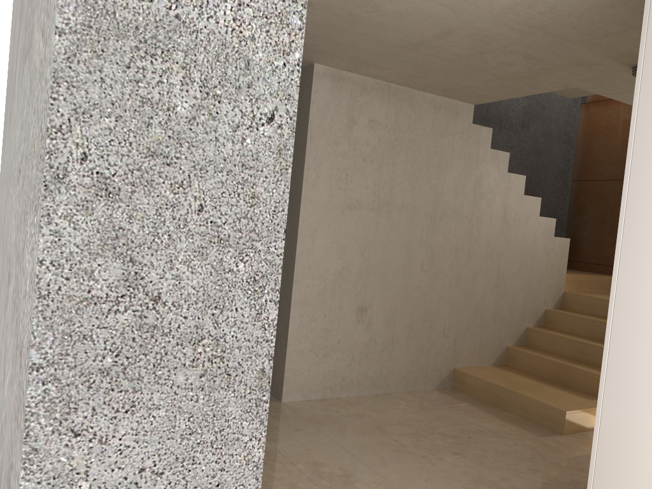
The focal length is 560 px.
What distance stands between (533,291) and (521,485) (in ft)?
8.75

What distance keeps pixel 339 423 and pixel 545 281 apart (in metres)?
2.81

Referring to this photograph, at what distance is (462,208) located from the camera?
16.2 ft

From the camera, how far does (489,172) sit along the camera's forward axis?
506 centimetres

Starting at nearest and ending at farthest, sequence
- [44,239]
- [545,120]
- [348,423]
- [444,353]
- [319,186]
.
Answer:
[44,239] < [348,423] < [319,186] < [444,353] < [545,120]

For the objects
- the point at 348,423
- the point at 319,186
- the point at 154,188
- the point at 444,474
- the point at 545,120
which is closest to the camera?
the point at 154,188

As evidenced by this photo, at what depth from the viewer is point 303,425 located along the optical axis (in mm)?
3768

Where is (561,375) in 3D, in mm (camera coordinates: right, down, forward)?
(2020, 1123, 4848)

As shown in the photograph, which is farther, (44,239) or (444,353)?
(444,353)

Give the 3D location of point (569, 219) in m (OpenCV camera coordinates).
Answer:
(2.96, -0.31, 6.87)

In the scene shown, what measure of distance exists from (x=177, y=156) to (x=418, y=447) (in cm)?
346

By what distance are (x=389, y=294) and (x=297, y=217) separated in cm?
105

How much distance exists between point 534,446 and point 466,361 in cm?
136

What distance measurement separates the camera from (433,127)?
4.70 metres

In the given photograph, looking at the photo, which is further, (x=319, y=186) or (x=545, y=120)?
(x=545, y=120)

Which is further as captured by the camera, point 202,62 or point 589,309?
point 589,309

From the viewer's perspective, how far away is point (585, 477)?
11.1 ft

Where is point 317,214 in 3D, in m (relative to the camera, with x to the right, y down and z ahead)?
(-0.06, -0.22, 4.20)

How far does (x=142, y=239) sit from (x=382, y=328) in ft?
14.0

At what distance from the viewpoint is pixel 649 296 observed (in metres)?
2.01

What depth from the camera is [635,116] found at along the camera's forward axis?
6.89 feet

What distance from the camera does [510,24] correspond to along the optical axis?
9.80ft

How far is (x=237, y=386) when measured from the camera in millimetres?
503
